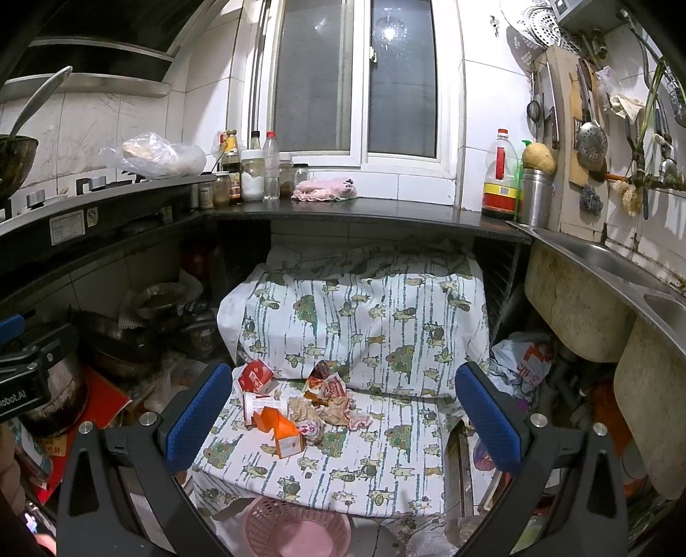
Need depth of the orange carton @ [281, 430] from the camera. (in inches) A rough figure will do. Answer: about 18 inches
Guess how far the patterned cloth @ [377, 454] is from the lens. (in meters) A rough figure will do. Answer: about 0.49 meters
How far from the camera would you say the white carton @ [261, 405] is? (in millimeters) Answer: about 528 millimeters
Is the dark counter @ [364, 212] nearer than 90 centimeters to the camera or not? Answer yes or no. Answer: yes
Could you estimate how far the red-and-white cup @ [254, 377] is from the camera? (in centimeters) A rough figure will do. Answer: about 62 centimeters
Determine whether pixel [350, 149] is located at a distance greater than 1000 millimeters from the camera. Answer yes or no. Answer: no
